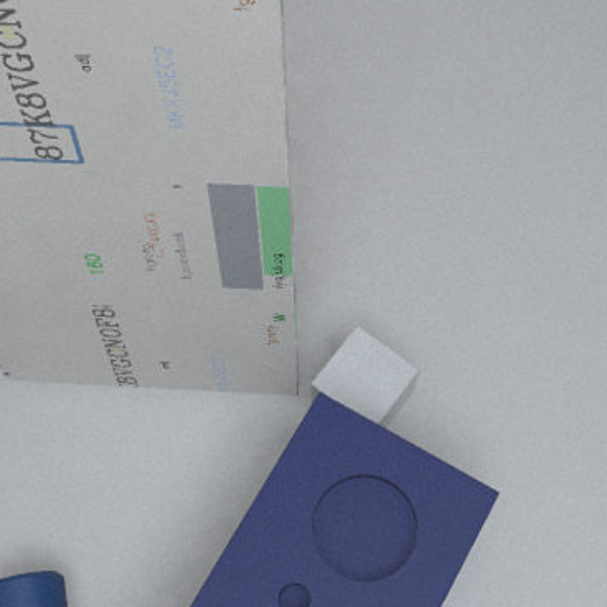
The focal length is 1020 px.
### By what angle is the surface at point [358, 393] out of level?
Roughly 0 degrees.

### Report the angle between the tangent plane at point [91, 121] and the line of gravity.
Roughly 12 degrees.

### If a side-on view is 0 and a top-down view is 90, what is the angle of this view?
Roughly 69 degrees.

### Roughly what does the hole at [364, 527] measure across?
Roughly 4 cm.

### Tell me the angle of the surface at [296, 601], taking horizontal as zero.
Roughly 0 degrees.

